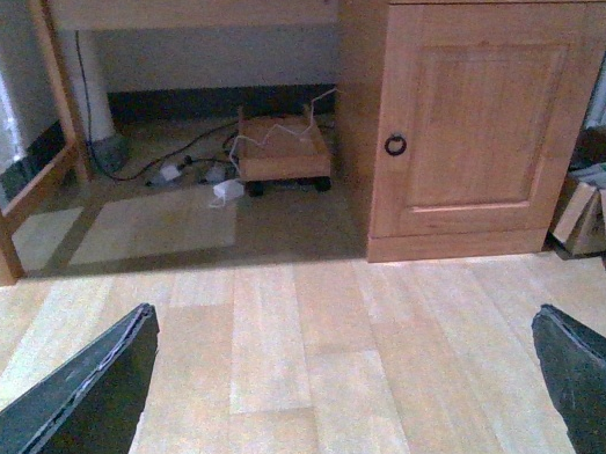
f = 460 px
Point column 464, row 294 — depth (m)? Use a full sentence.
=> Point column 464, row 294 lies at roughly 0.939 m from the camera.
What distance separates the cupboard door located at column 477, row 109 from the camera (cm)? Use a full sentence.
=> The distance between the lens and the cupboard door located at column 477, row 109 is 88.0 cm.
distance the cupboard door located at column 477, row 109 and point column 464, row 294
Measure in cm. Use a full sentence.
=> Point column 464, row 294 lies at a distance from the cupboard door located at column 477, row 109 of about 36.9 cm.
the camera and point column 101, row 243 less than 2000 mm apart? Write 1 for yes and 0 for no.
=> 1
